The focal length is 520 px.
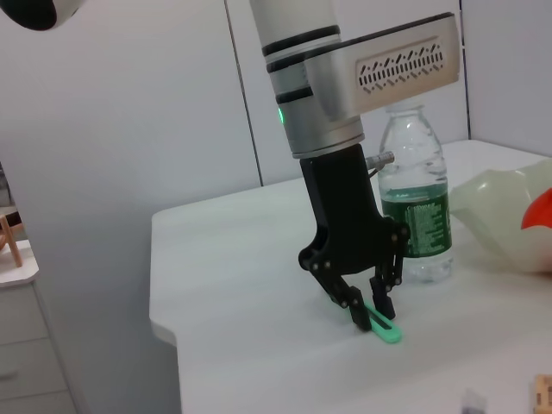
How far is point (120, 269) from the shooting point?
91.6 centimetres

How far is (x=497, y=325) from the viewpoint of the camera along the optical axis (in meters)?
0.40

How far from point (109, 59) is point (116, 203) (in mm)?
233

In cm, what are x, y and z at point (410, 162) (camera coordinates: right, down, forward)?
(11.0, -3.9, 44.9)

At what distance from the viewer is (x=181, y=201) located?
0.91 meters

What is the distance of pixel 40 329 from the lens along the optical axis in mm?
1362

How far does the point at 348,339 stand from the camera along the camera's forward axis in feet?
1.37

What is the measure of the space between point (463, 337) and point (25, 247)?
1452 mm

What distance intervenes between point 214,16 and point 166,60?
0.10 m

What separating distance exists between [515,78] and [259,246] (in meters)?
0.49

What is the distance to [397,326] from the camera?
0.41m

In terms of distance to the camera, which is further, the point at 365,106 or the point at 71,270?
the point at 71,270

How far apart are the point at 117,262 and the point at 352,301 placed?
0.61 metres

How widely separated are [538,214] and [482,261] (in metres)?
0.07

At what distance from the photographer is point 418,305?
0.45m

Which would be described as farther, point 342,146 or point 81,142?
point 81,142

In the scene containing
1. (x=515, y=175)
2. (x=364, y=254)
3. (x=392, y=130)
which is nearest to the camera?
(x=364, y=254)

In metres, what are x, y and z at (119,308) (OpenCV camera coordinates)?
(-0.289, 0.178, 0.935)

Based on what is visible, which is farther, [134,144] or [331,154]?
[134,144]

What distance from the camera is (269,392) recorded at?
0.37 m

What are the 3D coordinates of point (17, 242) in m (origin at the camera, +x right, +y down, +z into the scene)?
(-0.790, 0.103, 1.578)

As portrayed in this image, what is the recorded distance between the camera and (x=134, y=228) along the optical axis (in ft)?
2.96

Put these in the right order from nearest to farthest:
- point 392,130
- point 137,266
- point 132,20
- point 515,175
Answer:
point 392,130 < point 515,175 < point 132,20 < point 137,266
